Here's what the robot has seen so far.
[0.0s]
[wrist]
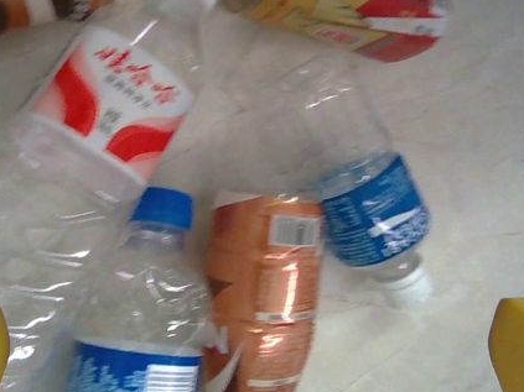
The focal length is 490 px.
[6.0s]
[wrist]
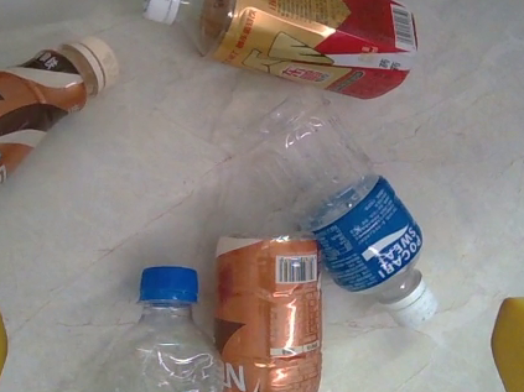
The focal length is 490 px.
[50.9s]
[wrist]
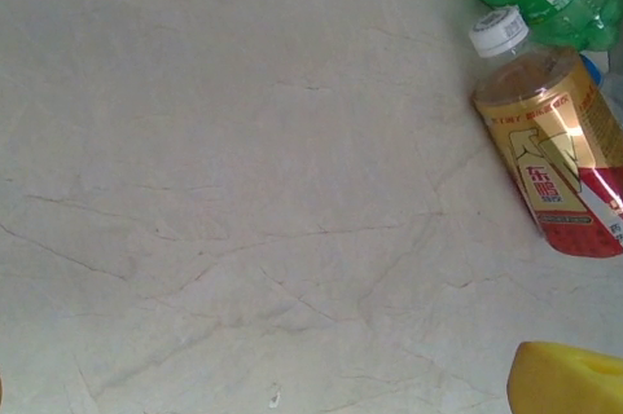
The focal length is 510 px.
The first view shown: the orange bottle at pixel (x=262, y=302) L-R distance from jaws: right by 0.7 centimeters
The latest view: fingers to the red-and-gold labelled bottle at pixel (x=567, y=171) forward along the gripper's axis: 22.0 centimeters
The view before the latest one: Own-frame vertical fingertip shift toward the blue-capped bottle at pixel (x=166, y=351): down
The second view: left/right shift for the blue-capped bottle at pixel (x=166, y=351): left by 3.7 centimeters
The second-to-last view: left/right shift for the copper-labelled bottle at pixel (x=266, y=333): right by 1.0 centimeters
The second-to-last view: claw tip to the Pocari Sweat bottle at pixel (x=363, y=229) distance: 19.7 centimeters
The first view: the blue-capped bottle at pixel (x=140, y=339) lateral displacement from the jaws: left by 4.2 centimeters
